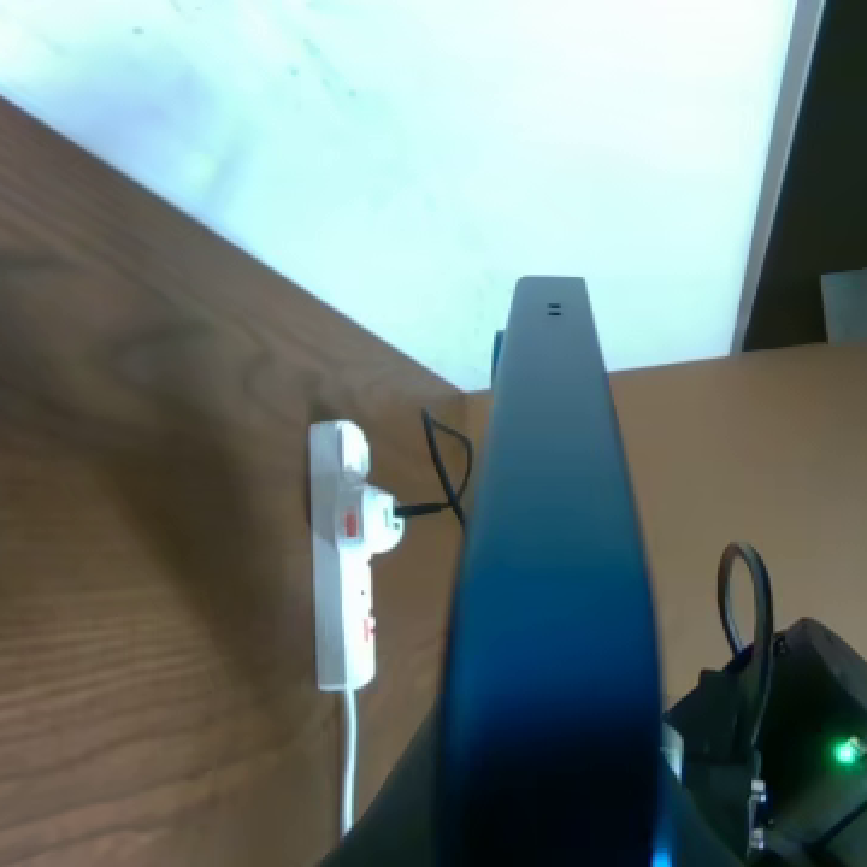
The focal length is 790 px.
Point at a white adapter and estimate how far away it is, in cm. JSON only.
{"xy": [355, 521], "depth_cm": 58.1}
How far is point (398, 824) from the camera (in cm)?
6.1
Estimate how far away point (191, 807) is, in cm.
42.5
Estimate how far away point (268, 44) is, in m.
0.34
